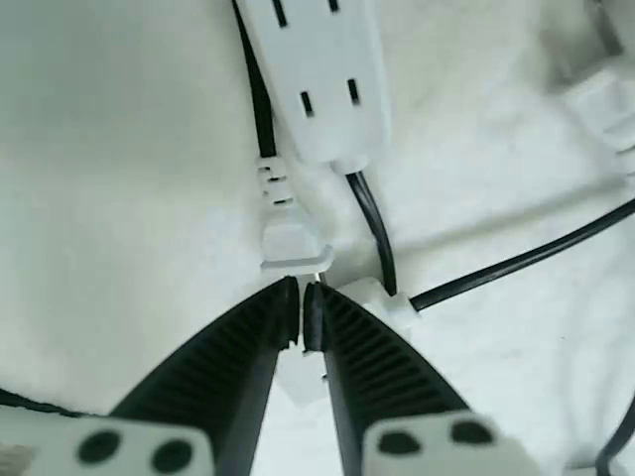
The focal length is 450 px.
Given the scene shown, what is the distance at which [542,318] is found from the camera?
0.161 meters

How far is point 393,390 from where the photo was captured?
9.1 cm

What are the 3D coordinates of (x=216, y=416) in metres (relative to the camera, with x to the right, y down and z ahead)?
(-0.020, 0.033, 0.083)

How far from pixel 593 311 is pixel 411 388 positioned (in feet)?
0.338

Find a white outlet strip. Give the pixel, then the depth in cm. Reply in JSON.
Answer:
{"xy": [322, 69], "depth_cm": 11.4}

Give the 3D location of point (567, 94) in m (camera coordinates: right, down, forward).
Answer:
(0.066, -0.040, 0.124)

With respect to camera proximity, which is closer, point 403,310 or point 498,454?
point 498,454

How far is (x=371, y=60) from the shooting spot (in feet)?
0.368

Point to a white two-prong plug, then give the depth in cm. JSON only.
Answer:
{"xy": [288, 241], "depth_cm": 14.1}

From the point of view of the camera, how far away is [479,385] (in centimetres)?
17.9

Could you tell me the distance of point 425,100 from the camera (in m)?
0.126

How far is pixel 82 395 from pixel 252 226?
118mm

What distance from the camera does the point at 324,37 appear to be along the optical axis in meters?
0.109

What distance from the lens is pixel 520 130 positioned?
129mm

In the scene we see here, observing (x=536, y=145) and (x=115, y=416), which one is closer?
(x=115, y=416)

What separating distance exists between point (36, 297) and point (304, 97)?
0.131 meters

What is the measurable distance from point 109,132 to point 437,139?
0.098 metres

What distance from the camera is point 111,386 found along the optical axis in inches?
7.51

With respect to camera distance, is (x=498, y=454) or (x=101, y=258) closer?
(x=498, y=454)
